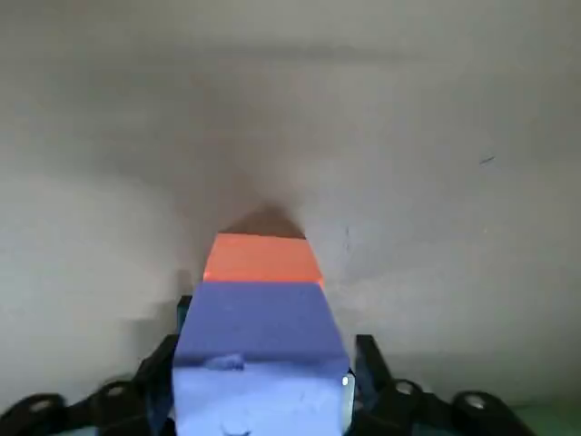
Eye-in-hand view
The orange block at pixel <264, 260> has a depth from the camera of 198mm.
The purple block at pixel <259, 360> has a depth from the camera of 115mm.
The estimated distance from the purple block at pixel <259, 360> to the orange block at pixel <264, 260> is 87mm.
Measured point to point, the spot at pixel <341, 144> and the spot at pixel <242, 295> are 116mm apart.
Relative to the camera, the spot at pixel <123, 297> sits at a depth of 233mm.
From where the picture was taken, the spot at pixel <98, 76> is about 196mm away.
